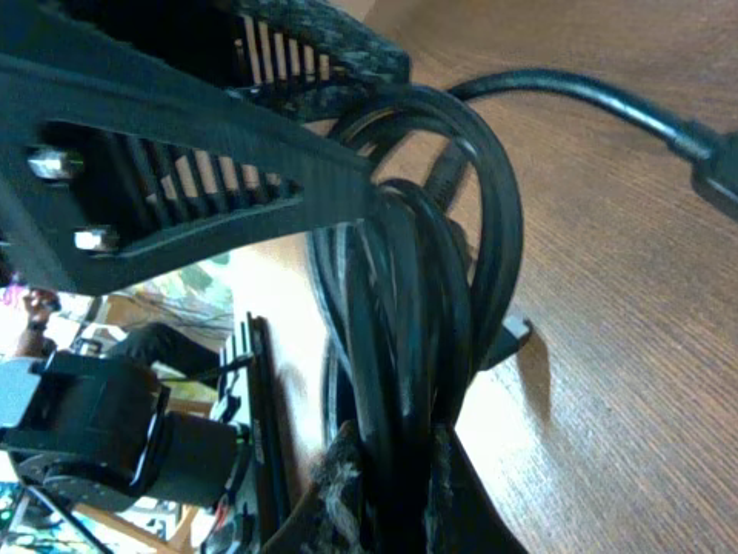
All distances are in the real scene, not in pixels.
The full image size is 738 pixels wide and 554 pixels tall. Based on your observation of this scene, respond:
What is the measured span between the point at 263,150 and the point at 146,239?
39 millimetres

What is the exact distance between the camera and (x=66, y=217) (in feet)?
0.367

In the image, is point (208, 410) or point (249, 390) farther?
point (208, 410)

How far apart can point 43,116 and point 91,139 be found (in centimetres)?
1.1

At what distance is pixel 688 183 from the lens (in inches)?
8.33

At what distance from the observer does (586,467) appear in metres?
0.197

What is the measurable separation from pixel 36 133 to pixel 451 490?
0.096m

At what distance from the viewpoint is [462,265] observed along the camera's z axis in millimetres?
105

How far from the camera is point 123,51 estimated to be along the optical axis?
0.098 m

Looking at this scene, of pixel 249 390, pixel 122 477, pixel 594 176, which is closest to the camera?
pixel 594 176

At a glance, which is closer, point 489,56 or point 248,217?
point 248,217

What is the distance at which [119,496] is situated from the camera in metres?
0.322

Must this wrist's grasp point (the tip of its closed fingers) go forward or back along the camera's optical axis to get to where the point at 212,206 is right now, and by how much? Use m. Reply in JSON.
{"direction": "forward", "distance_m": 0.022}

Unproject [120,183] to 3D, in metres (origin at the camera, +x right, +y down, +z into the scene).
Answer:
(-0.055, -0.021, 0.113)

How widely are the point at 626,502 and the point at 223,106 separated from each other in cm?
18.8

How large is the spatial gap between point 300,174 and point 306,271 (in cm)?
43.1

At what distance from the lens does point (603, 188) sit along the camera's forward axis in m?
0.250

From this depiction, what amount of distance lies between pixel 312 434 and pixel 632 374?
25.2 cm

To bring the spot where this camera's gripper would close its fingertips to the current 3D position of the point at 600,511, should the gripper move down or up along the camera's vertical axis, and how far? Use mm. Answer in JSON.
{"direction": "down", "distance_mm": 55}

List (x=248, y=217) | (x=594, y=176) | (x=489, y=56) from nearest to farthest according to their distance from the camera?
(x=248, y=217) → (x=594, y=176) → (x=489, y=56)

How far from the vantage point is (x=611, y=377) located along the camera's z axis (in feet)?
0.671

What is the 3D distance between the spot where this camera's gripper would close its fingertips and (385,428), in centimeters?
1.2

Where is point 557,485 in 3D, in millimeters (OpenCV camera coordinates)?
(79, 87, 204)

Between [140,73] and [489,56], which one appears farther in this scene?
[489,56]

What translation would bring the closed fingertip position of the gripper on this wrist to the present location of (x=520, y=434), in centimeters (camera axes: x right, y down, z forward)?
(6.6, 3.9, 13.5)

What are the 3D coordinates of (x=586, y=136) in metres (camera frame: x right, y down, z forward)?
(0.124, -0.080, 0.277)

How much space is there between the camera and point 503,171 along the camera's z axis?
111mm
